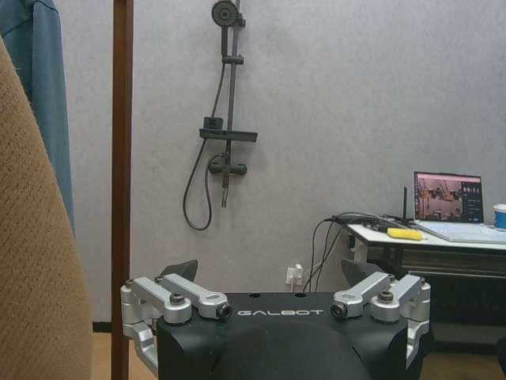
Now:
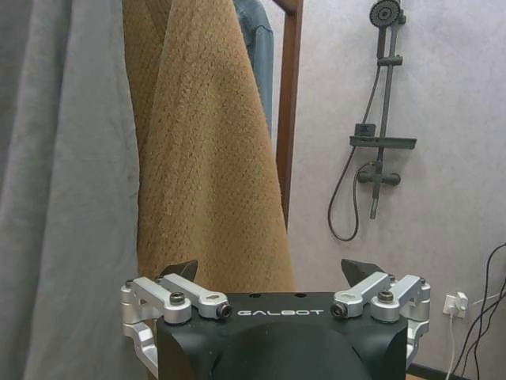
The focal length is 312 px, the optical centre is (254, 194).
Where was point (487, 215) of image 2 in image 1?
[314, 198]
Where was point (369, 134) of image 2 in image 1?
[217, 127]
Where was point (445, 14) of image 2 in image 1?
[276, 24]
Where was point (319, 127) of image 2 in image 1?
[170, 119]
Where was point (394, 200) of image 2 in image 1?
[242, 189]
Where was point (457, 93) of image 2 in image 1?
[288, 94]
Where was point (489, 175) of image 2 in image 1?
[313, 164]
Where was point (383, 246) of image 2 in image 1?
[235, 232]
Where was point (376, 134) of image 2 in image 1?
[224, 128]
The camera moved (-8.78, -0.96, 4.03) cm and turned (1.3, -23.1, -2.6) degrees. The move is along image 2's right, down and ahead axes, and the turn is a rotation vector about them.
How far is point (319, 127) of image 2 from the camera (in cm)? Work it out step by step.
In image 1: (170, 119)
Lens distortion: small
Without the rotation = (170, 119) rotated by (-1.3, 23.1, 2.6) degrees = (301, 127)
Disparity in x = 301 − 319 = -18 px
Pixels from centre = 301 − 254 = 47 px
Depth = (focal length × move right − pixels from centre × move ahead) / disparity = (312 × (-8.78) − 47 × 4.03) / (-18) = (-2739.36 − 189.41) / (-18) = -2928.77 / (-18) = 162.7 cm
